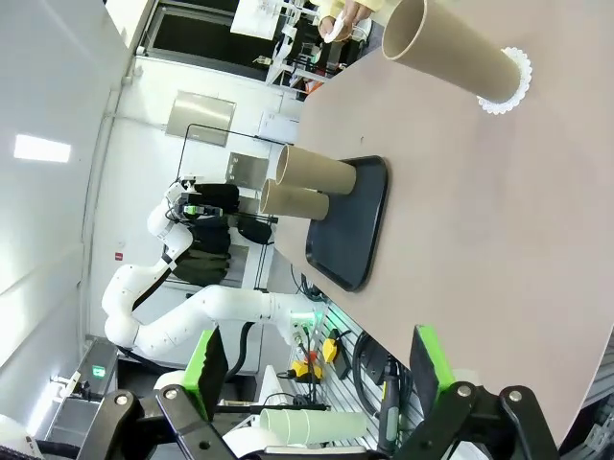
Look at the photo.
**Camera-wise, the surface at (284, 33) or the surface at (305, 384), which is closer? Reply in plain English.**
The surface at (305, 384) sits closer.

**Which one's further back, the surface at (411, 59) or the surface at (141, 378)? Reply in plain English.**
The surface at (141, 378) sits farther back.

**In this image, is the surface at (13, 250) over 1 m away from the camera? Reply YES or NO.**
YES.

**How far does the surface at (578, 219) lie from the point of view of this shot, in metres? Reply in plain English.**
0.25 m.

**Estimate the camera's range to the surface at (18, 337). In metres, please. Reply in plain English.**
2.07 m from the camera.

